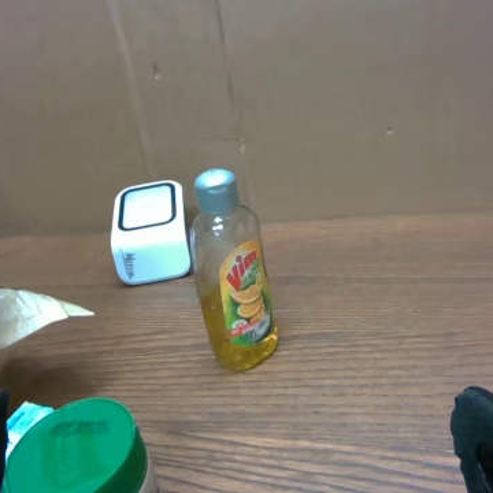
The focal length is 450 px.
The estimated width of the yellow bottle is 6 centimetres.
